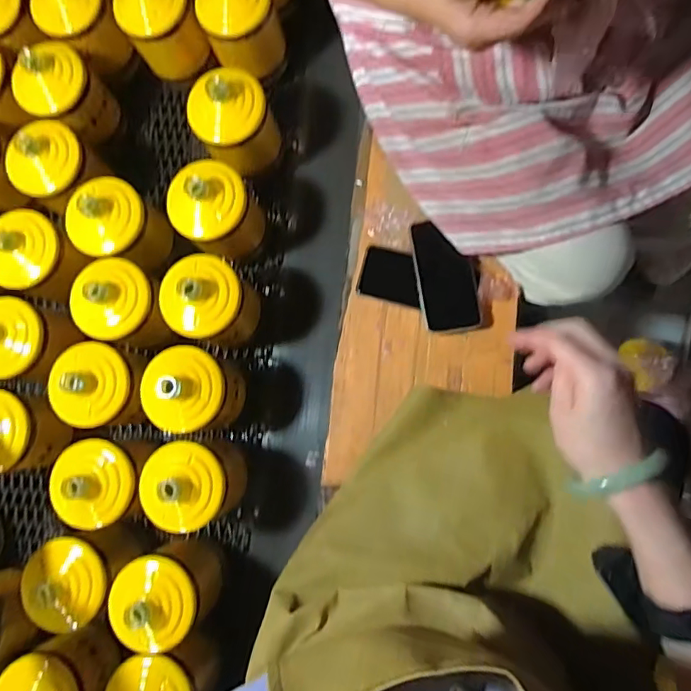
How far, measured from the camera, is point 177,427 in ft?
1.956

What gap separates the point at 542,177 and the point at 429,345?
9.99 inches

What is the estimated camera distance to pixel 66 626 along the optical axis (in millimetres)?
583

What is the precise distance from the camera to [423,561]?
54.1cm

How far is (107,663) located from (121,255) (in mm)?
495

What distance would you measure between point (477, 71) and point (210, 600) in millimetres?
712

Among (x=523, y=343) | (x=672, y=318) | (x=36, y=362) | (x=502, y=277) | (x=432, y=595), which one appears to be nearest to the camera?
(x=523, y=343)

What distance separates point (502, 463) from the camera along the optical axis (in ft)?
1.911

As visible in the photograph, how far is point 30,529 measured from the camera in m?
0.745

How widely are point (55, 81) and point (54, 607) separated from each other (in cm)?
64.8

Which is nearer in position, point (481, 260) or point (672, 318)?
point (481, 260)

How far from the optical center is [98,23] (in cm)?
70.7

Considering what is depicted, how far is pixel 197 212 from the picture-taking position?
648 millimetres

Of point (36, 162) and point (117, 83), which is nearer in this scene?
point (36, 162)

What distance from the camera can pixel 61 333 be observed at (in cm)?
65.0

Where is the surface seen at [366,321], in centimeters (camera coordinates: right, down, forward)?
(2.9, -3.4, 71.4)

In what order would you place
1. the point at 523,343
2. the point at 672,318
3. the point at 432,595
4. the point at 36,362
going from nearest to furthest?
the point at 523,343
the point at 432,595
the point at 36,362
the point at 672,318

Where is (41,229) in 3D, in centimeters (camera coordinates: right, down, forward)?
(-38.4, -14.7, 64.5)

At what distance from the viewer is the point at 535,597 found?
1.801 ft

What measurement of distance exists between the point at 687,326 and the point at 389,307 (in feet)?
2.514

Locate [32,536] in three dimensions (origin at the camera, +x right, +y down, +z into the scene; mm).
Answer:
(-456, 278, 742)

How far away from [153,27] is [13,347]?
461 millimetres
